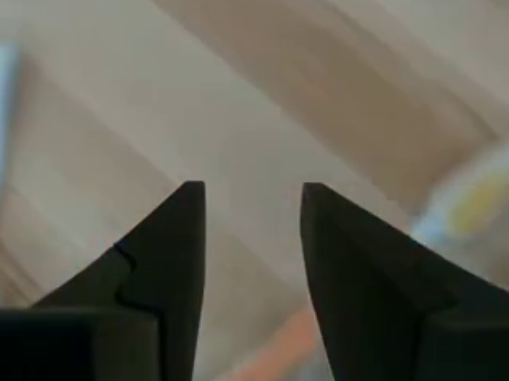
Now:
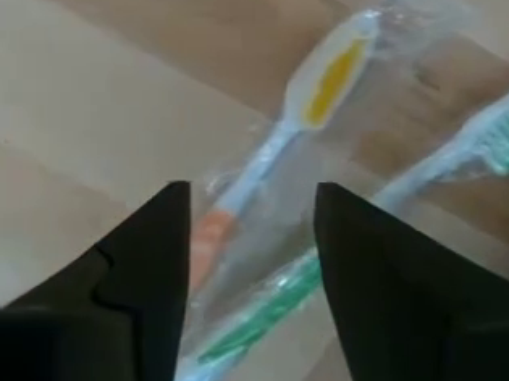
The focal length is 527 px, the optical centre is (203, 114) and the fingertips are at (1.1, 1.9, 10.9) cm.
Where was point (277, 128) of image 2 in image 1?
[418, 223]
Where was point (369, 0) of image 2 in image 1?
out of view
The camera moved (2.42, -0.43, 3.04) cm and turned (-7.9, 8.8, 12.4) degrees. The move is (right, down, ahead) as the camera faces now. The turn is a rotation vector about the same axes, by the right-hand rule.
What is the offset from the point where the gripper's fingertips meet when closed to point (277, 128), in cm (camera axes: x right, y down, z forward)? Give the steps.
In image 1: (418, 223)
Lens distortion: small
With the camera's turn undone = (418, 223) rotated by (7.9, -8.8, -12.4) degrees = (336, 109)
Shift in x = 336 - 277 = 59 px
Pixels from centre = 336 - 203 = 133 px
Depth = (focal length × move right - pixels from centre × move ahead) / shift = (527 × 2.42 - 133 × 3.04) / 59 = (1275.34 - 404.32) / 59 = 871.02 / 59 = 14.8 cm
Right of the camera = (x - centre x) × depth / focal length = (277 - 203) × 14.8 / 527 = 2.1 cm
Down from the camera = (y - centre y) × depth / focal length = (128 - 114) × 14.8 / 527 = 0.4 cm
Offset = (right, down, depth) - fingertips = (2.1, 0.4, 14.8) - (1.1, 1.9, 10.9) = (1.0, -1.5, 3.9) cm
Would closing now pinch that exact spot? no
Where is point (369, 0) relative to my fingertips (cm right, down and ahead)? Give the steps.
In image 1: out of view, so can't triangulate
Depth ≈ 13.6 cm
Right of the camera = (x - centre x) × depth / focal length = (369 - 203) × 13.6 / 527 = 4.3 cm
Down from the camera = (y - centre y) × depth / focal length = (0 - 114) × 13.6 / 527 = -2.9 cm
Offset = (right, down, depth) - fingertips = (4.3, -2.9, 13.6) - (1.1, 1.9, 10.9) = (3.2, -4.8, 2.7) cm
Would closing now pinch that exact spot? no
